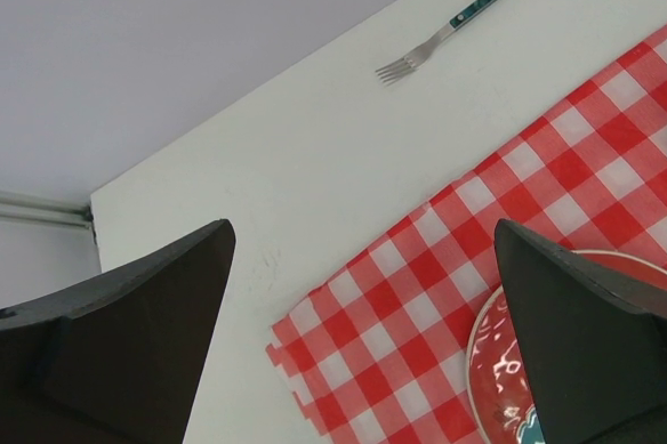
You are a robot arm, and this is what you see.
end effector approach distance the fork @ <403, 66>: 35.1 cm
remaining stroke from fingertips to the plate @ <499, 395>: 1.9 cm
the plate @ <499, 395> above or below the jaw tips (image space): below
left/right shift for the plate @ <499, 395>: 12.0 cm right
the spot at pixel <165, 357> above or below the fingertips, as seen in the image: below
